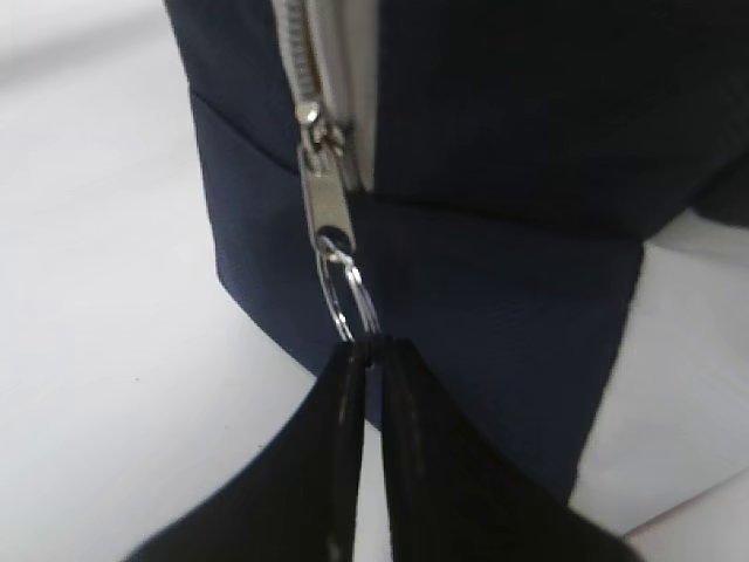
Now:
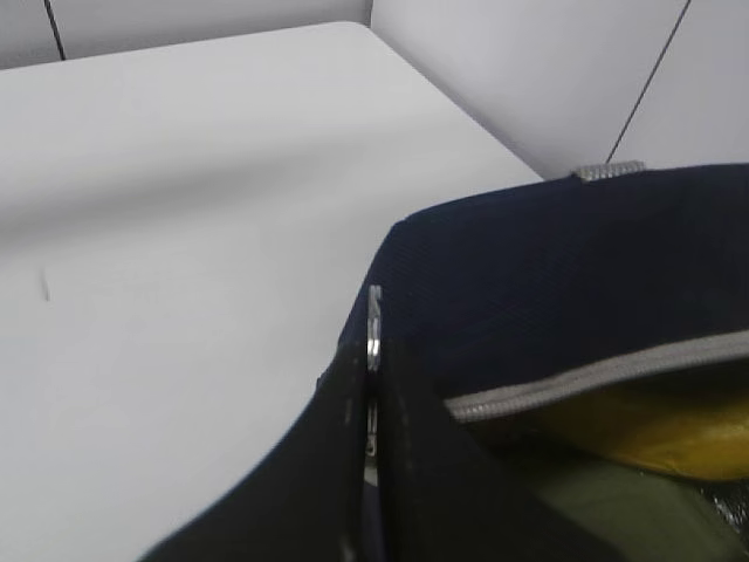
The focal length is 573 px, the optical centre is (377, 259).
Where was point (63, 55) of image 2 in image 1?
out of view
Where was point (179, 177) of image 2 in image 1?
[23, 53]
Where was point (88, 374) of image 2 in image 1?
out of view
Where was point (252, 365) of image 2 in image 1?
[153, 175]
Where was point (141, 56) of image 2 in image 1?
out of view
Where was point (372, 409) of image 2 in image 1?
on the gripper
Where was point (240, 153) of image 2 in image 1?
[95, 21]
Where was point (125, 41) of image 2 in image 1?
out of view
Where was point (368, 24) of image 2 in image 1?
out of view
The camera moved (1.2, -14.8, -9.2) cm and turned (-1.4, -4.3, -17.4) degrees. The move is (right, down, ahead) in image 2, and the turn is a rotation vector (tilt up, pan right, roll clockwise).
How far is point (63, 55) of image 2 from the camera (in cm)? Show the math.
Match in image 1: out of view, so can't triangulate
Depth ≈ 64.8 cm
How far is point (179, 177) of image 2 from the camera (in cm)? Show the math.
Match in image 1: (23, 53)
Lens distortion: small
Corrected for the turn = (23, 53) rotated by (1.4, 4.3, 17.4) degrees = (152, -43)
Parallax in y = -43 − 177 = -220 px
Pixels from centre = -43 − 259 = -302 px
Depth = (focal length × move down − pixels from centre × move ahead) ÷ parallax = (573 × (-14.8) − (-302) × (-9.2)) ÷ (-220) = (-8480.4 − 2778.4) ÷ (-220) = -11258.8 ÷ (-220) = 51.2 cm
